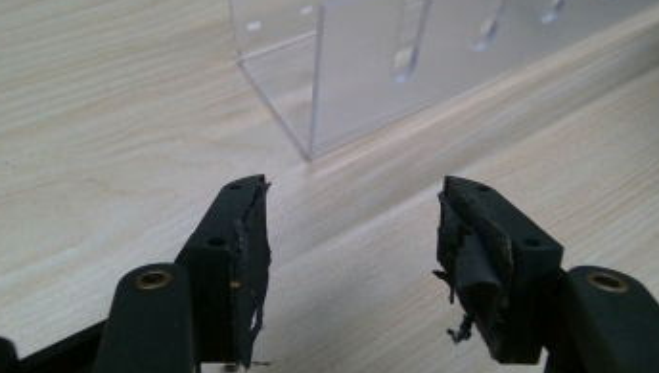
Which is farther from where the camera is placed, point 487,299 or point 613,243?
point 613,243

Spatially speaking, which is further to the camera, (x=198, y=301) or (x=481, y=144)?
(x=481, y=144)

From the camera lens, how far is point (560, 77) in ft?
0.687

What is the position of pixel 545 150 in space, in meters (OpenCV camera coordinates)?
(0.094, -0.016, 0.184)

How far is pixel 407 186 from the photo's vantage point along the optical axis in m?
0.168

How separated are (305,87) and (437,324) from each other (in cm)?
11.5

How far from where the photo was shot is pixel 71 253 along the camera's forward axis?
14.1 cm

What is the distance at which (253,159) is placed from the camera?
16.9cm

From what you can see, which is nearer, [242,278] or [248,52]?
[242,278]

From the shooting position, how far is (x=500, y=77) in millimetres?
205

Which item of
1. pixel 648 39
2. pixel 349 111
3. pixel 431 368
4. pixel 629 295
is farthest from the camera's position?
pixel 648 39

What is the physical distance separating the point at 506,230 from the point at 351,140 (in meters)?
0.104

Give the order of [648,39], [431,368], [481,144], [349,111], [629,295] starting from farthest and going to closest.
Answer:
[648,39] > [481,144] > [349,111] > [431,368] > [629,295]

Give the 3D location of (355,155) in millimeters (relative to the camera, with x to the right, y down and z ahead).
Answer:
(11, -13, 174)

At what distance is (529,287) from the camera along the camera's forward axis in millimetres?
74

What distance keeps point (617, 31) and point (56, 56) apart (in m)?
0.291

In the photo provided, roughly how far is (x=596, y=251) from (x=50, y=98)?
0.232m

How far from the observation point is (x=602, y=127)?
0.194m

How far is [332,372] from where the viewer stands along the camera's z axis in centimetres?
12.9

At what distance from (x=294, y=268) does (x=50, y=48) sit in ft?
0.522

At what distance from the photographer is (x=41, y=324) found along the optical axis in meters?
0.129

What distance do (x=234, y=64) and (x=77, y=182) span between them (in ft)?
0.284

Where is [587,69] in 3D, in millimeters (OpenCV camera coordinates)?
(132, -60, 214)
